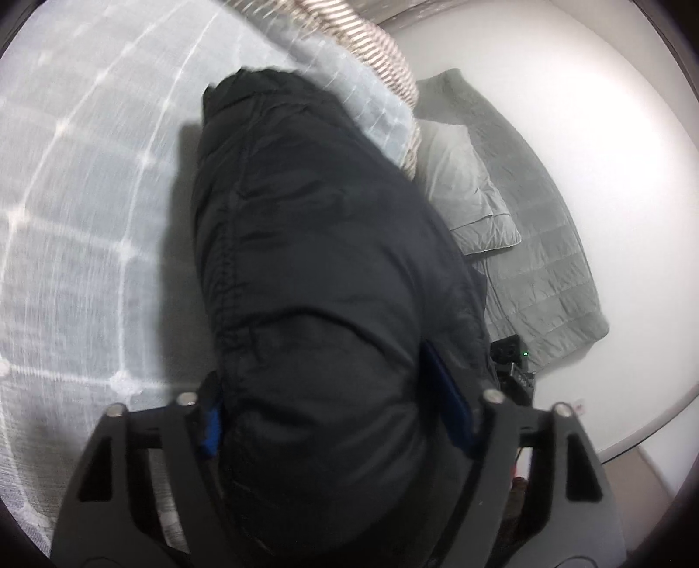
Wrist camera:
Input: Need depth of the spot at pixel (499, 167) from the camera. [mm] No need to be exact.
Output: From the look of it, the spot at pixel (499, 167) is 1051 millimeters from the camera.
Input: The spot at pixel (376, 132) and the spot at pixel (414, 70): which one is nearer to the camera?
Output: Of the spot at pixel (376, 132) and the spot at pixel (414, 70), the lower depth value goes to the spot at pixel (376, 132).
Input: From the camera, how far is the spot at pixel (506, 310) in mm? No need to be exact.
Output: The camera's distance to the spot at pixel (506, 310) comes out to 967 millimeters.
